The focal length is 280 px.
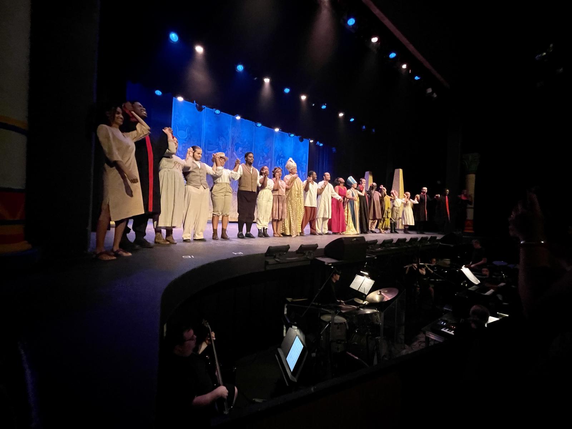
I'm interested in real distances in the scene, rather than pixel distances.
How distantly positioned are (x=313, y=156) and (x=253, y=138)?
2.87 meters

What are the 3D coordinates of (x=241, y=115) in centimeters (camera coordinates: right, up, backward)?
(-122, 271, -753)

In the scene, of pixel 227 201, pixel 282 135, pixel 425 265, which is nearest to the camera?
pixel 227 201

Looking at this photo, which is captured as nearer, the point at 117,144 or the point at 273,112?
the point at 117,144

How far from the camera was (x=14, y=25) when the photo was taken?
82.3 inches

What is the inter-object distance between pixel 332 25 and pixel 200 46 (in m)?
3.31

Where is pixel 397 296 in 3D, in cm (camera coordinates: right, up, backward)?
(151, -111, -373)

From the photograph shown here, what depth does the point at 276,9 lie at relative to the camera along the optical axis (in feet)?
19.4

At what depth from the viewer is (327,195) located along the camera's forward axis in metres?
7.05

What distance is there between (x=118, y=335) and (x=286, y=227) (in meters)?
5.03

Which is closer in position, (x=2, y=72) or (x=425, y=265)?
(x=2, y=72)

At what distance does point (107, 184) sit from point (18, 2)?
4.83ft

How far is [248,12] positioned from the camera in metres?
5.71

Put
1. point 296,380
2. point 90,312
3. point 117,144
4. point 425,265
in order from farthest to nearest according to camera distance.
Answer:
point 425,265, point 296,380, point 117,144, point 90,312

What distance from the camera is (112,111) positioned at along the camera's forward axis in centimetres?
270

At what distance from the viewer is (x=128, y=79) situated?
5430 millimetres

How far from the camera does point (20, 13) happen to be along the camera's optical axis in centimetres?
211

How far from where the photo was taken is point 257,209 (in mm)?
5590

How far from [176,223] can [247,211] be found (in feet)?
4.99

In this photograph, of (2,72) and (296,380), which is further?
(296,380)

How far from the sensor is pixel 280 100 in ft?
27.2

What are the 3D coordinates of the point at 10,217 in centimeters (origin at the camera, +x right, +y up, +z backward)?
(-212, -3, -212)

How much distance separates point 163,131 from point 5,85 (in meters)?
1.77
